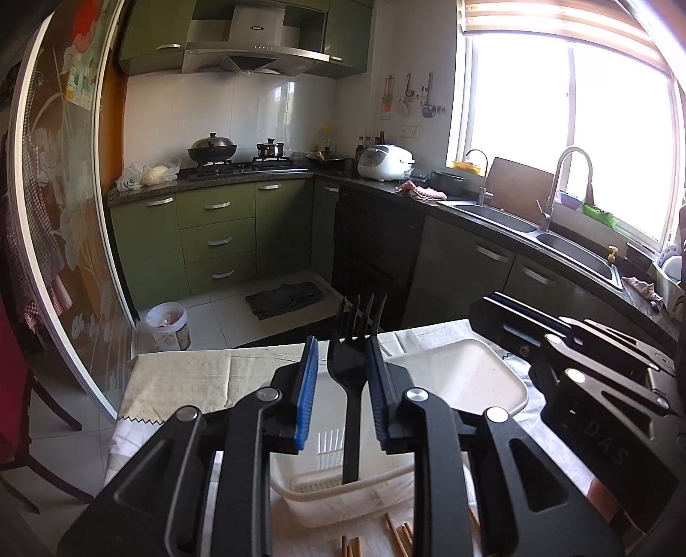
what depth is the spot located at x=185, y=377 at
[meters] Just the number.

0.279

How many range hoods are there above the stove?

One range hood

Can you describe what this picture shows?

A black gripper is in front of a white plastic container on a cloth-covered table, in a kitchen with green cabinets, a stove and a double sink by a bright window.

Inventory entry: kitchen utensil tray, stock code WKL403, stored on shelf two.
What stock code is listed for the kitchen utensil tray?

The stock code listed is WKL403.

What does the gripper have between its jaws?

The gripper has a black fork between its jaws.

